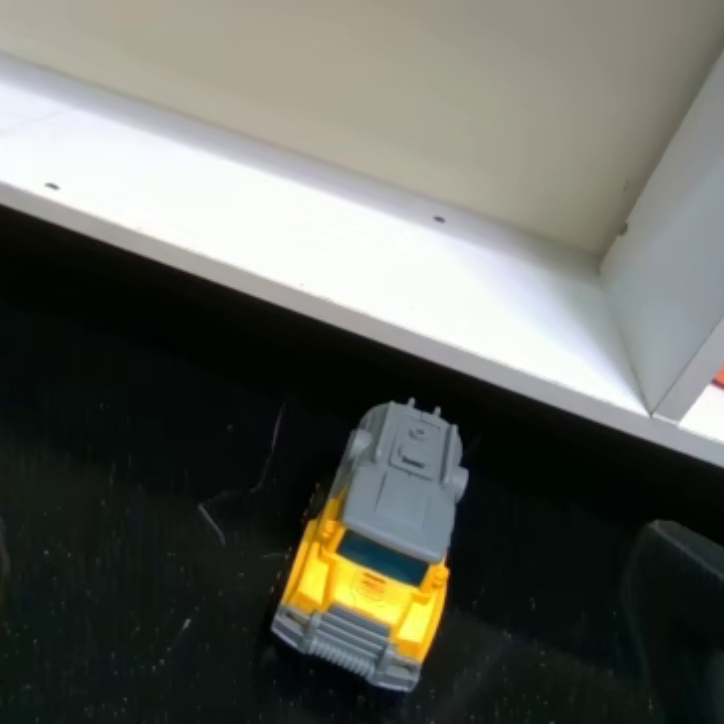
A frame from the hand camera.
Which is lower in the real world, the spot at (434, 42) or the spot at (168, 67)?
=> The spot at (168, 67).
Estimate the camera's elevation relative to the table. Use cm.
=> 23.4 centimeters.
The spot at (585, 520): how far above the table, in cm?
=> 0.0 centimeters.
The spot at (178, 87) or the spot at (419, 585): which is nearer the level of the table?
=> The spot at (419, 585).
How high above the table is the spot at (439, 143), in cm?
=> 13.4 centimeters.
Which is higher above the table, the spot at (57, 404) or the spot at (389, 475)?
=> The spot at (389, 475).
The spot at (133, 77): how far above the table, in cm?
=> 11.2 centimeters.
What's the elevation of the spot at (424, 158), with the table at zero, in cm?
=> 12.1 centimeters.
